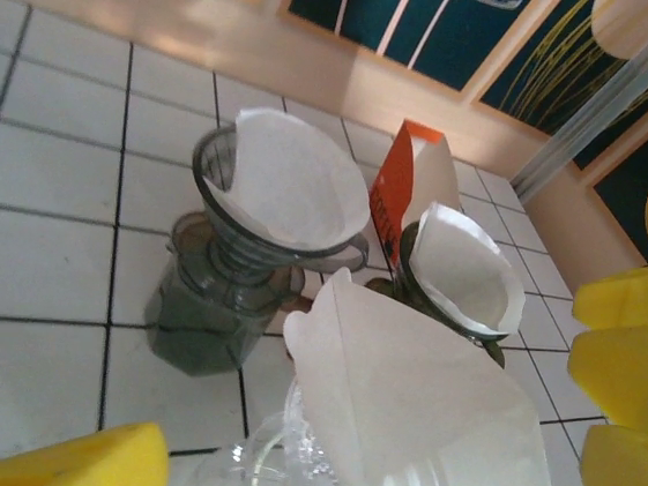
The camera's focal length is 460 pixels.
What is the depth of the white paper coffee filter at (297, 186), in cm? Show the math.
Real size ≈ 8.1 cm
Edges: (236, 156), (367, 221)
Apparent size = sqrt((367 - 236)^2 + (221 - 156)^2) = 146 px
Distance from the camera = focal length * real size / apparent size = 460 * 8.1 / 146 = 25.5 cm
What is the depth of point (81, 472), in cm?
7.0
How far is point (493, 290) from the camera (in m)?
0.353
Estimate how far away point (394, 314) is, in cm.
17.8
